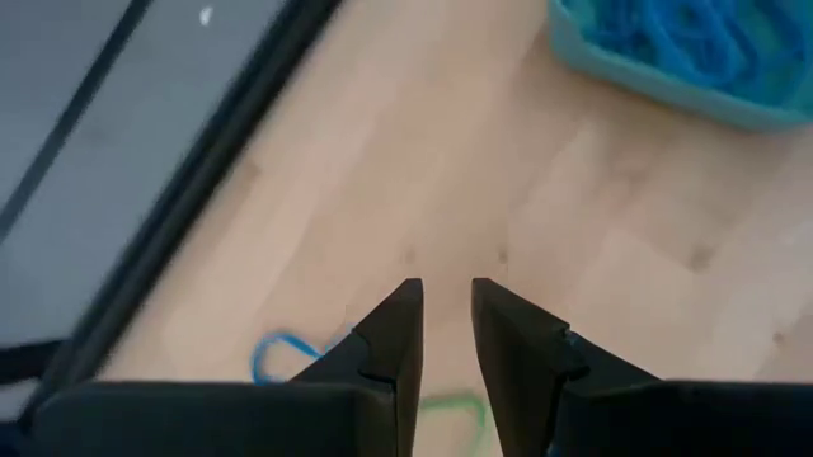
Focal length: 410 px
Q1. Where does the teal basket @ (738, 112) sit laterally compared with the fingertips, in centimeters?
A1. Estimate: 13.8 centimeters right.

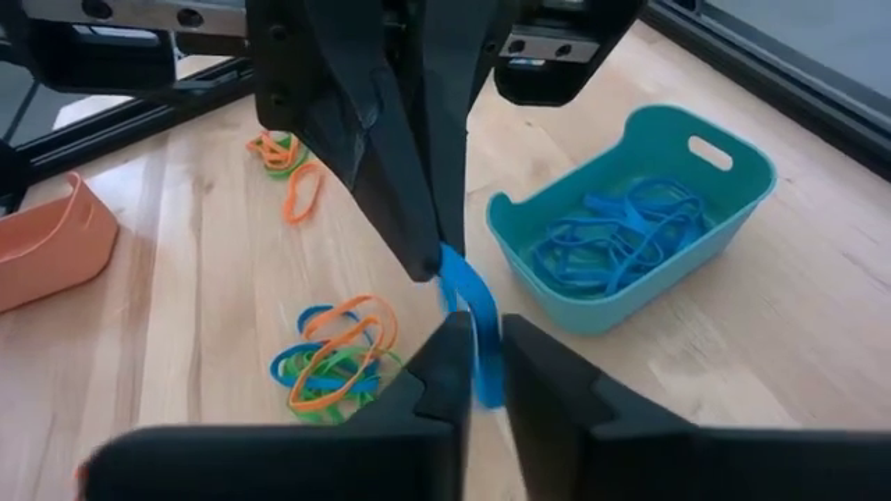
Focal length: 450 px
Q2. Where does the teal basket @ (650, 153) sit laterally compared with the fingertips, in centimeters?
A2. Estimate: 13.4 centimeters right.

